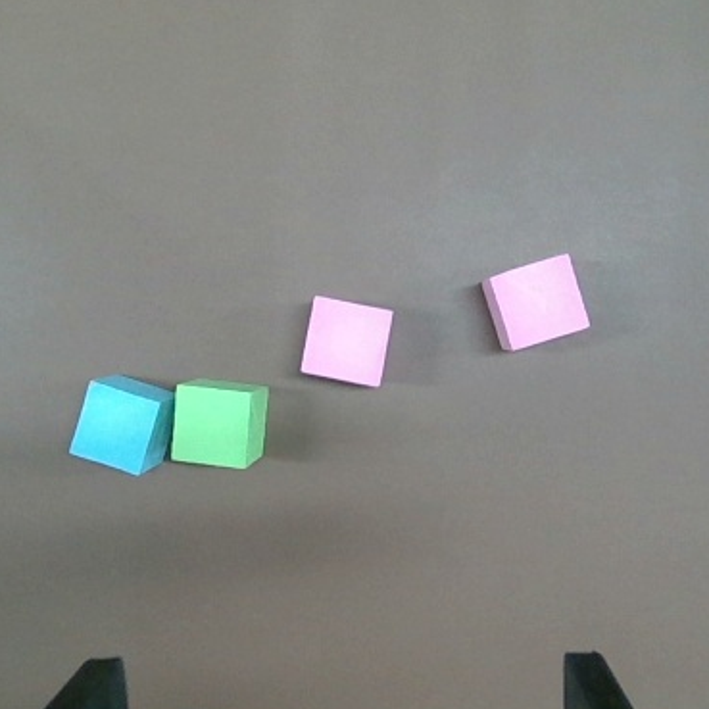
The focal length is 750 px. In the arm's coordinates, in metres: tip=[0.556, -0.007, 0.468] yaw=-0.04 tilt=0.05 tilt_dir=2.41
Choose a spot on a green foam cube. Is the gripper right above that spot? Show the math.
Green foam cube: at (218, 423)
Going straight down, the gripper lands at: (401, 419)
Error right in the image: about -0.139 m
Error up in the image: about 0.006 m
Image right, in the arm's axes = (cos(yaw), sin(yaw)) = (cos(-0.04), sin(-0.04)) = (0.999, -0.040)
Image up, in the arm's axes = (-sin(yaw), cos(yaw)) = (0.040, 0.999)
Move = error right * image right + error up * image up = -0.139 * (0.999, -0.040) + 0.006 * (0.040, 0.999) = (-0.139, 0.012) m
New position = tip + move = (0.556, -0.007) + (-0.139, 0.012) = (0.417, 0.005) m
Distance to move = sqrt((-0.139)^2 + 0.012^2) = 0.140 m
Lined up (within 0.02 m)? 0.140 >= 0.02, so no
